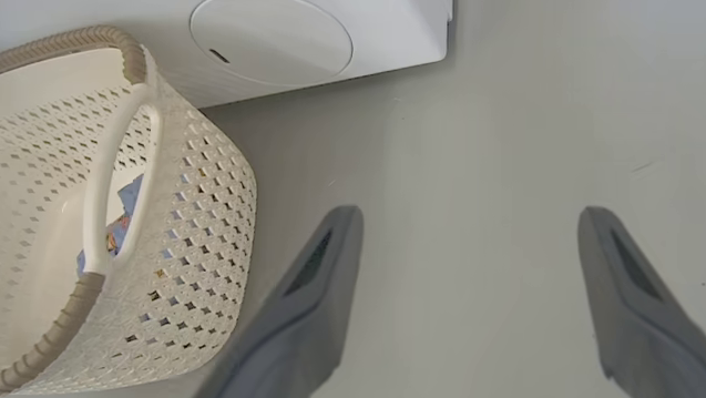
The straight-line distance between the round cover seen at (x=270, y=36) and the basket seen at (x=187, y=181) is 4.3 in.
